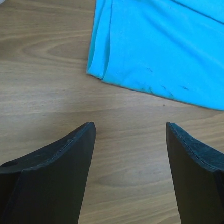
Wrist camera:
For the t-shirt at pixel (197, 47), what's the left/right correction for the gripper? Right by 8.6 centimetres
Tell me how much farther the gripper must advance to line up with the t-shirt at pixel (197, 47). 14.6 centimetres
